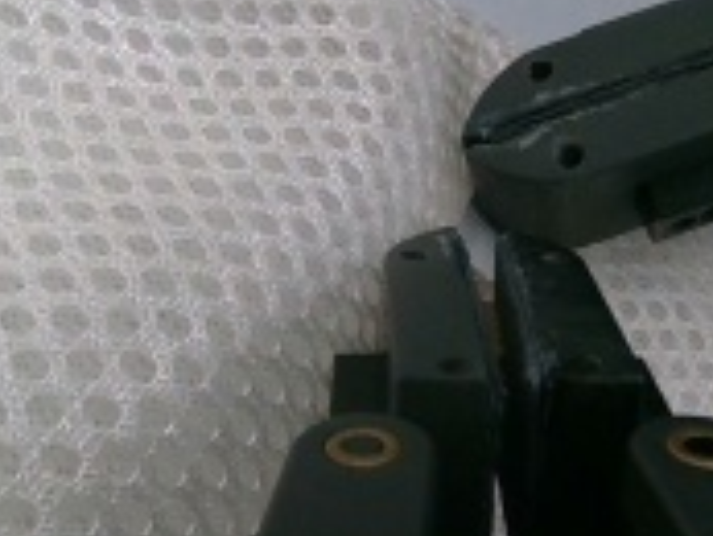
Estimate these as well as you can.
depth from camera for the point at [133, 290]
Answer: about 0.096 meters
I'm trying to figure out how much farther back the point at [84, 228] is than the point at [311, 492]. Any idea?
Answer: about 0.032 meters
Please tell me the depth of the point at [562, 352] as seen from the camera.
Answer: about 0.078 meters
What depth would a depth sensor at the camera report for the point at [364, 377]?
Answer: about 0.090 meters
